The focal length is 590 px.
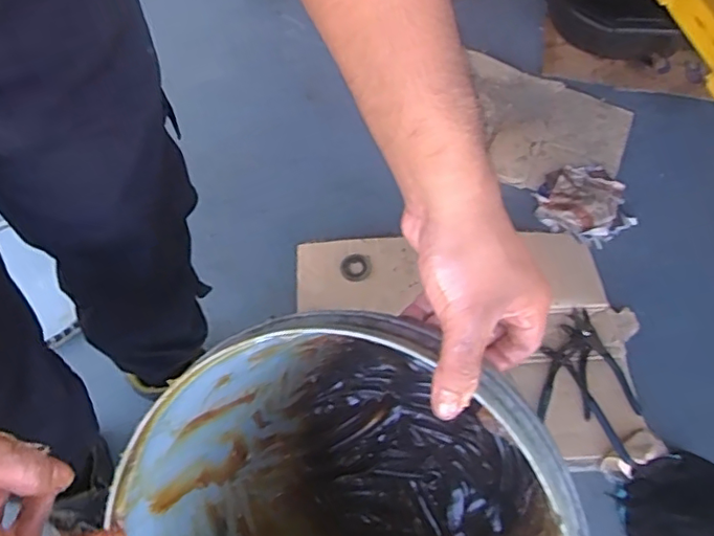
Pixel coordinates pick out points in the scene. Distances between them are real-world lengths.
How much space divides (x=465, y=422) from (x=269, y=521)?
0.787ft

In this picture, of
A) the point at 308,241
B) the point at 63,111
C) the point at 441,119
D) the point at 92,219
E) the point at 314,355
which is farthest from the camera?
the point at 308,241

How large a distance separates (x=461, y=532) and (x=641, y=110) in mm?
1091

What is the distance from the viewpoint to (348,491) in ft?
2.29

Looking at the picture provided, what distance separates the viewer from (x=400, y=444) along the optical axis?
0.70 m

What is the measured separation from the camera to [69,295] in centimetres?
69.5

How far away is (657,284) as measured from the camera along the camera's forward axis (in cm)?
128.5

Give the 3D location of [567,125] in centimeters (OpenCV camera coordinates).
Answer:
(48.4, -32.8, 134.7)

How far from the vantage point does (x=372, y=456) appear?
70.9cm

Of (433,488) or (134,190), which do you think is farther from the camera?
(433,488)

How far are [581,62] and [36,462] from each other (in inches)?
57.86

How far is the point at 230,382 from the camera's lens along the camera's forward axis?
461 mm

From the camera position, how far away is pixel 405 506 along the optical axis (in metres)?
0.69

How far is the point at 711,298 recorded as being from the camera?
1188 mm

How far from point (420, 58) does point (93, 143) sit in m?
0.30

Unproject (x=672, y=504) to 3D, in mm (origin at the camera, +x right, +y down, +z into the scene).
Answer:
(497, 372, 925)

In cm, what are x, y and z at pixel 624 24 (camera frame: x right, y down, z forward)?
(62.8, -57.1, 137.8)

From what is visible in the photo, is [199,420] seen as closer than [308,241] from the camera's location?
Yes

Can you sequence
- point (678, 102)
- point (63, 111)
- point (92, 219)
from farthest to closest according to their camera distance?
point (678, 102) → point (92, 219) → point (63, 111)

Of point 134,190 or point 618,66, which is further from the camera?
point 618,66

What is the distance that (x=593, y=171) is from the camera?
125.4 cm

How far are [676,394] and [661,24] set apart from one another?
838 millimetres

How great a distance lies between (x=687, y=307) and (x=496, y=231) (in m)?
1.11
